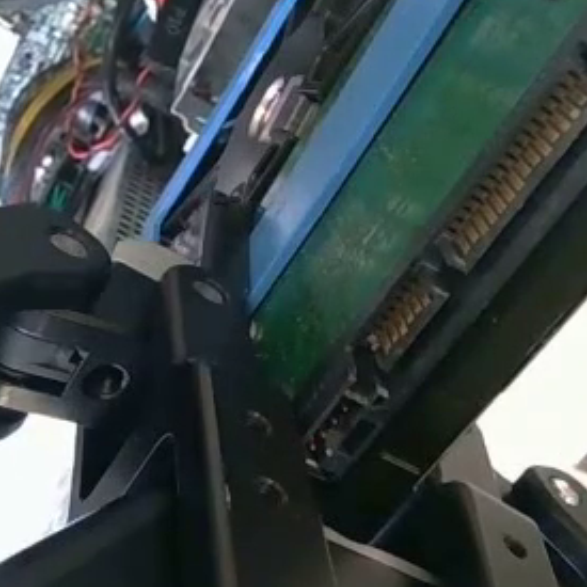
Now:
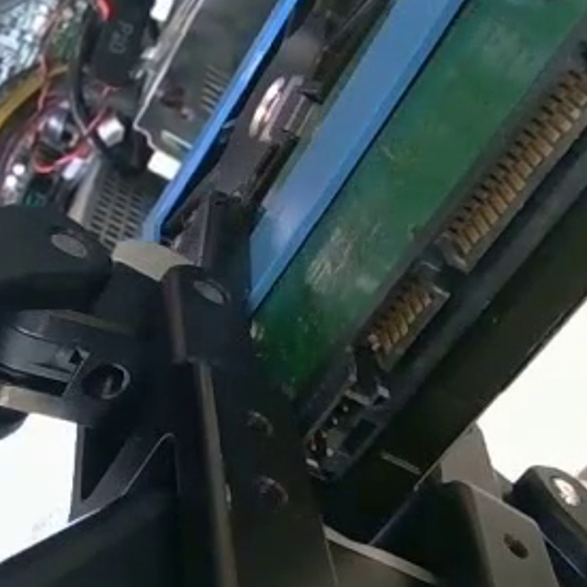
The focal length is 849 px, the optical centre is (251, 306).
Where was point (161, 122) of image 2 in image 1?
[194, 110]
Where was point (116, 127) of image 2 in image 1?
[141, 119]
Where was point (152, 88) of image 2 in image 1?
[188, 77]
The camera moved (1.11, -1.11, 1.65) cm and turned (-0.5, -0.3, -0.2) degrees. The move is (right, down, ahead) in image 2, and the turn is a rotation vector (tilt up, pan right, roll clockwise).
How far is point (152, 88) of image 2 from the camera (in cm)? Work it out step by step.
Same point in image 1: (188, 77)
Lens distortion: small
Without the rotation = (188, 77) rotated by (0.5, 0.3, 0.2) degrees = (193, 69)
Shift in x = 193 - 152 = 41 px
Pixels from centre = 193 - 251 = -58 px
Depth = (focal length · move right - pixels from centre · move ahead) / shift = (849 · 1.11 - (-58) · 1.65) / 41 = (942.39 - (-95.7)) / 41 = 1038.09 / 41 = 25.3 cm
